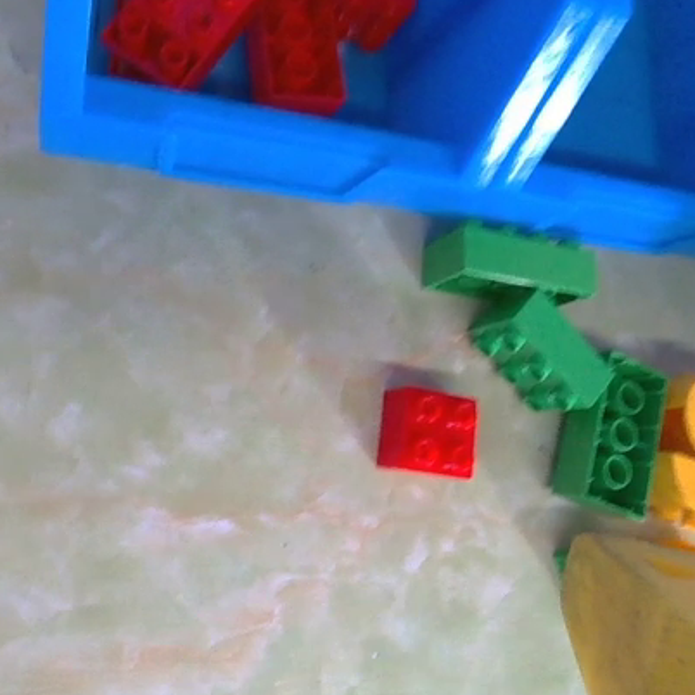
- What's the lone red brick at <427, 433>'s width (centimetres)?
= 3.4
